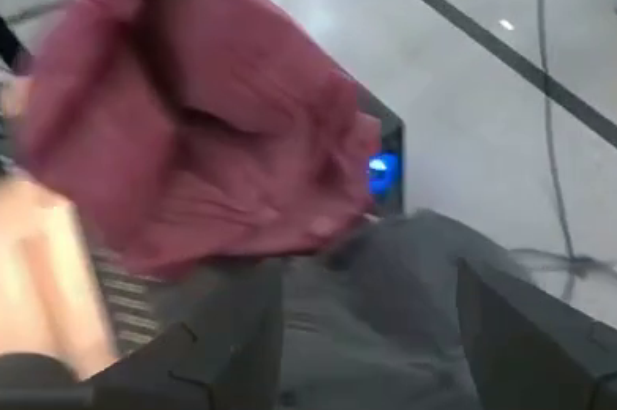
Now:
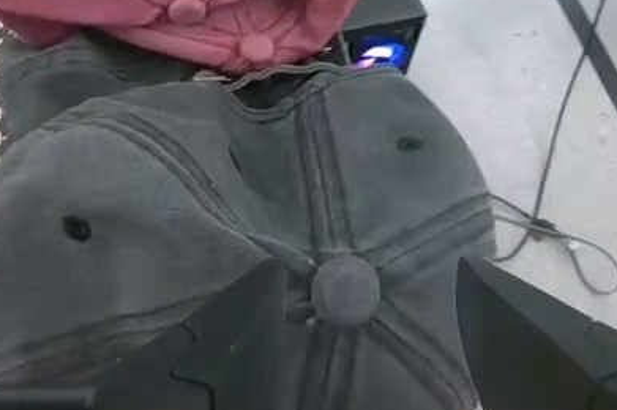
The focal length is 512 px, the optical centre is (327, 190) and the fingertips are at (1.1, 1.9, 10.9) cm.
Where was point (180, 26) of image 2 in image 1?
[265, 231]
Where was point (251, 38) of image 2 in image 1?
[314, 221]
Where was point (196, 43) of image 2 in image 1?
[280, 239]
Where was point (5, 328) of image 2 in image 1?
out of view
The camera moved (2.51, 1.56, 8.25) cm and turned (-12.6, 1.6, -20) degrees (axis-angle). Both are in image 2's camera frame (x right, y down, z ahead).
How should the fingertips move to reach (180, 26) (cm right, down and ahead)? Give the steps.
Same point in image 1: (265, 231)
Lens distortion: small
Without the rotation = (265, 231) rotated by (12.6, -1.6, 20) degrees = (259, 93)
Shift in x = 259 − 180 = 79 px
Pixels from centre = 259 − 327 = -68 px
Depth = (focal length × move right − pixels from centre × move ahead) / shift = (512 × 2.51 − (-68) × 8.25) / 79 = (1285.12 − (-561)) / 79 = 1846.12 / 79 = 23.4 cm
Right of the camera = (x − centre x) × depth / focal length = (180 − 327) × 23.4 / 512 = -6.7 cm
Down from the camera = (y − centre y) × depth / focal length = (26 − 190) × 23.4 / 512 = -7.5 cm
From the fingertips = (right, down, depth) − fingertips = (-6.7, -7.5, 23.4) − (1.1, 1.9, 10.9) = (-7.8, -9.4, 12.5) cm
Between the fingers? no
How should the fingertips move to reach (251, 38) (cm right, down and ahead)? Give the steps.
Same point in image 1: (314, 221)
Lens distortion: small
Without the rotation = (314, 221) rotated by (12.6, -1.6, 20) degrees = (309, 101)
Shift in y = 101 − 38 = 63 px
Pixels from centre = 101 − 190 = -89 px
Depth = (focal length × move down − pixels from centre × move ahead) / shift = (512 × 1.56 − (-89) × 8.25) / 63 = (798.72 − (-734.25)) / 63 = 1532.97 / 63 = 24.3 cm
Right of the camera = (x − centre x) × depth / focal length = (251 − 327) × 24.3 / 512 = -3.6 cm
Down from the camera = (y − centre y) × depth / focal length = (38 − 190) × 24.3 / 512 = -7.2 cm
From the fingertips = (right, down, depth) − fingertips = (-3.6, -7.2, 24.3) − (1.1, 1.9, 10.9) = (-4.7, -9.1, 13.4) cm
Between the fingers? no
